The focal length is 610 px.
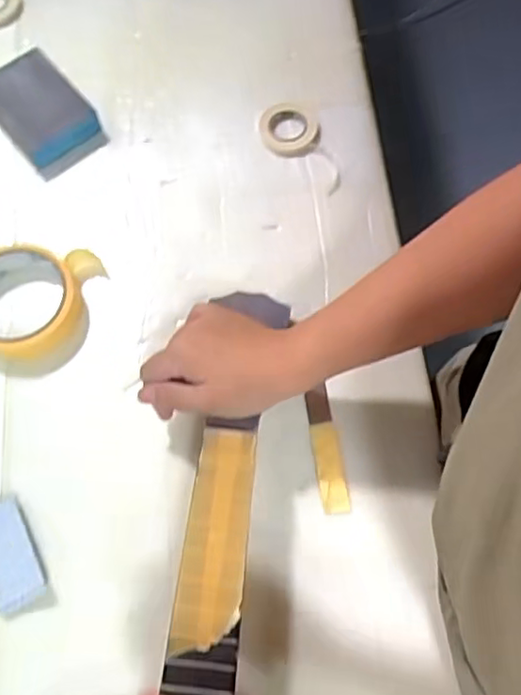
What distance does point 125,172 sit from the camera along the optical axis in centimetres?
55.5

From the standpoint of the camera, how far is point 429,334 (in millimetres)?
379

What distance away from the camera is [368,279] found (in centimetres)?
38.3

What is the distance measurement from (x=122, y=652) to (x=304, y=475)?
0.570 feet

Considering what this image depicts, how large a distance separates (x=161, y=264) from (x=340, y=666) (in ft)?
1.095

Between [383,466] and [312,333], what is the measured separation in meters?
0.127

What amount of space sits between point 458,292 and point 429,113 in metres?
1.545

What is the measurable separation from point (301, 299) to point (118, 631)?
288 millimetres

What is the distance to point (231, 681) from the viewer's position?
345 mm

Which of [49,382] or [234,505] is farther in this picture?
[49,382]

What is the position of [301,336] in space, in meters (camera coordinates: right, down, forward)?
(0.027, -0.007, 0.401)

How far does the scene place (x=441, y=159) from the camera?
5.975ft

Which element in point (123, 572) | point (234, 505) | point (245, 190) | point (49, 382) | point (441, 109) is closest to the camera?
point (234, 505)

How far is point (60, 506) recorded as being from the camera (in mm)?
447

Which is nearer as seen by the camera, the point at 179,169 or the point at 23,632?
the point at 23,632

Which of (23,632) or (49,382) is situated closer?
(23,632)

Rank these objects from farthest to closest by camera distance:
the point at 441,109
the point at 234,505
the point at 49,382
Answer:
the point at 441,109
the point at 49,382
the point at 234,505

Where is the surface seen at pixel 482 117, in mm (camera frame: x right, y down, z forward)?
(637, -659, 1786)

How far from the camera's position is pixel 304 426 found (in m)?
0.456

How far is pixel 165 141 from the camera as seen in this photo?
0.563 meters

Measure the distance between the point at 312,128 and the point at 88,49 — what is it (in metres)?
0.229

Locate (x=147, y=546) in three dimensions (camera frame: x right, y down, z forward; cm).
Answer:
(-8.2, 14.4, 43.7)

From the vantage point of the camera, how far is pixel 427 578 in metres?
0.425
